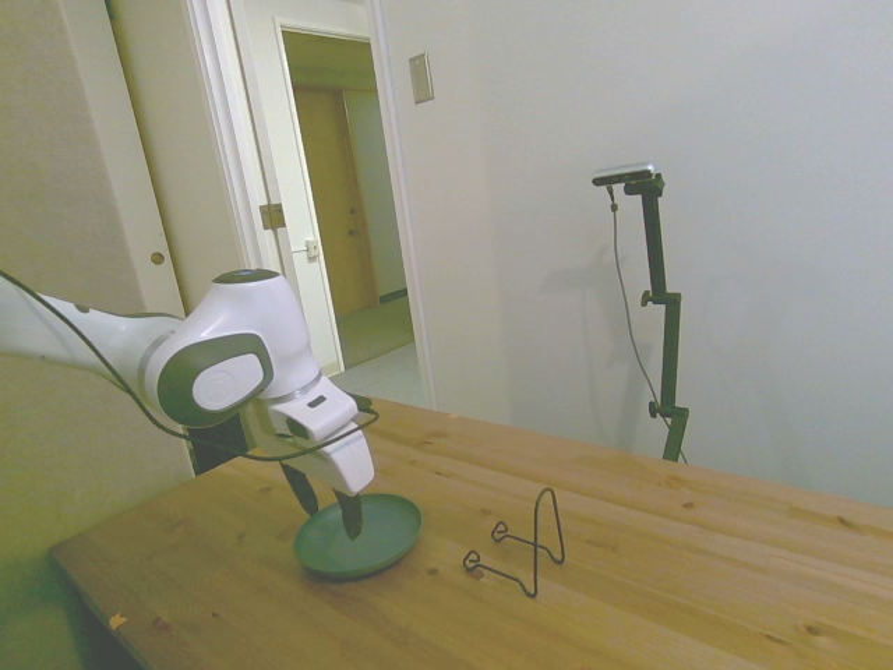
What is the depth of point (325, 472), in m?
0.63
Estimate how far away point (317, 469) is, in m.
0.64
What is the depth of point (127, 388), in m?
0.57
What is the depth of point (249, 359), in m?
0.53
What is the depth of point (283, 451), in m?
0.68
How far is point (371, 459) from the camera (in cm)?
61.7
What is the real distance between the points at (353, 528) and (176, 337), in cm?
31.7
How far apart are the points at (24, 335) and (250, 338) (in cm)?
19.2
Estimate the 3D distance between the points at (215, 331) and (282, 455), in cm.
22.5
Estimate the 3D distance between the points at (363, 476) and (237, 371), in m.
0.18
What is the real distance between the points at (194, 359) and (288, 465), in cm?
25.6
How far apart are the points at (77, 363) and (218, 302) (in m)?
0.15
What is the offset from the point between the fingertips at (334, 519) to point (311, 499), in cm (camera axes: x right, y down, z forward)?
-3.4, -2.2, 1.7
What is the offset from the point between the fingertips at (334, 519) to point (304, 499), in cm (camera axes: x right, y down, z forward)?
-4.1, -2.5, 0.8
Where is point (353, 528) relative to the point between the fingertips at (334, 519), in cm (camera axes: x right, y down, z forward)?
3.3, -0.3, -4.1
